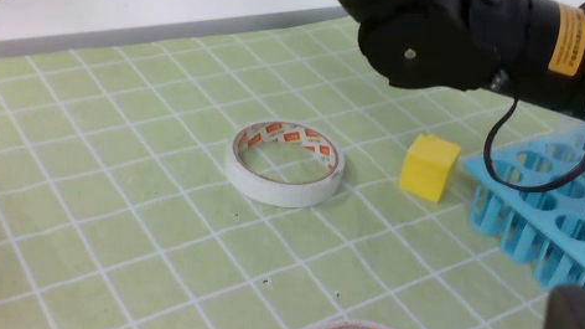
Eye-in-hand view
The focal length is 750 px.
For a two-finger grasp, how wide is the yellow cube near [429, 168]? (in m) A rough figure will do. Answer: The span of the yellow cube near [429, 168] from edge to edge is 0.04 m.
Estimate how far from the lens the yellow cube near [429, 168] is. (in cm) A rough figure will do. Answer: The yellow cube near [429, 168] has a depth from the camera of 59 cm.
